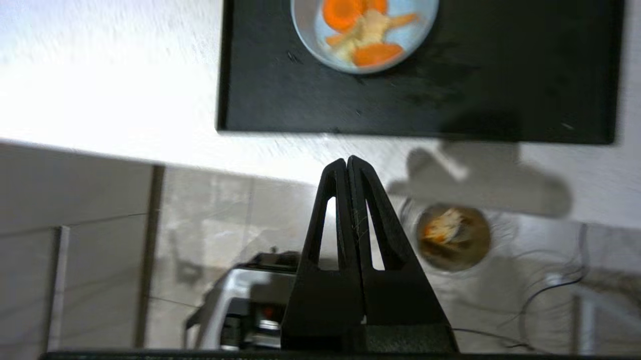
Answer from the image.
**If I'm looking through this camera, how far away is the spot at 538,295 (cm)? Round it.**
About 107 centimetres

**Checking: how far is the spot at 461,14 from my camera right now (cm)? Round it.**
About 31 centimetres

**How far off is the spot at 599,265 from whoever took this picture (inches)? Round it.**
About 41 inches

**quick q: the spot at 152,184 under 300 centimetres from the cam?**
Yes

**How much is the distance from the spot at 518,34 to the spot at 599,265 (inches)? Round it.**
About 44 inches

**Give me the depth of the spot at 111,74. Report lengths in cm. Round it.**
About 37 centimetres

